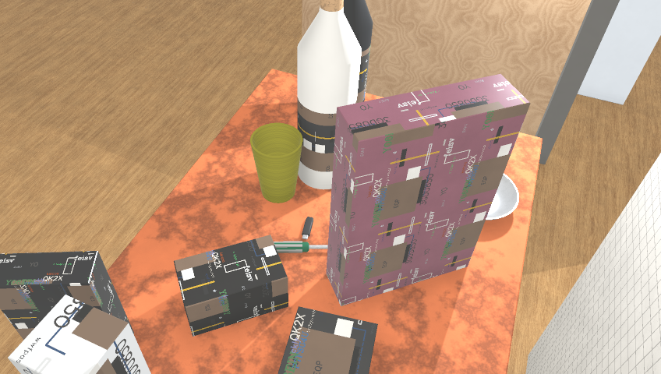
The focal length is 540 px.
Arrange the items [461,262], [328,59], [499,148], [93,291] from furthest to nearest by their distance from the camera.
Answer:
[461,262] > [328,59] > [499,148] > [93,291]

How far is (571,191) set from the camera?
6.313 ft

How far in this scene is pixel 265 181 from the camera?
32.03 inches

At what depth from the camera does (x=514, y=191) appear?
0.857 metres

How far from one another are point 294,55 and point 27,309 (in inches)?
80.03

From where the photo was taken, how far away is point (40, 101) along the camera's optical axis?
2.146 meters

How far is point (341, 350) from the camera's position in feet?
2.103

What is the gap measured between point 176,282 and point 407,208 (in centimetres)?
33.9

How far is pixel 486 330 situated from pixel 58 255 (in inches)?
20.54

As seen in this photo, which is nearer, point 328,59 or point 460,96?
point 460,96

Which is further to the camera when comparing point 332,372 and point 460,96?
point 332,372

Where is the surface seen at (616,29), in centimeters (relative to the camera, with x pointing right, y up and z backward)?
(111.2, 61.1, -210.0)

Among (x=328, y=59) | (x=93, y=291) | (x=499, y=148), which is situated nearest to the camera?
(x=93, y=291)

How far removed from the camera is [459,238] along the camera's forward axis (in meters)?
0.713

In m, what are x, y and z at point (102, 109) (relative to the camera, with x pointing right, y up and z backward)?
(-0.900, 0.306, -2.128)

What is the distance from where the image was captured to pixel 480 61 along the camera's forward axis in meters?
1.133

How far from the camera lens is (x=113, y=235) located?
1699mm

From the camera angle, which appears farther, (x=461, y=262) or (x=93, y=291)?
(x=461, y=262)

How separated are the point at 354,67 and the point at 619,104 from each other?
1.989 meters

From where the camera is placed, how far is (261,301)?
687 mm

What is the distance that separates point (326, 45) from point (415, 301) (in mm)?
362

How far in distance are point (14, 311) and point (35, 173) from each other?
149.7 centimetres

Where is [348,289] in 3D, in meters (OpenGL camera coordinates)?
(0.024, -0.133, -0.700)
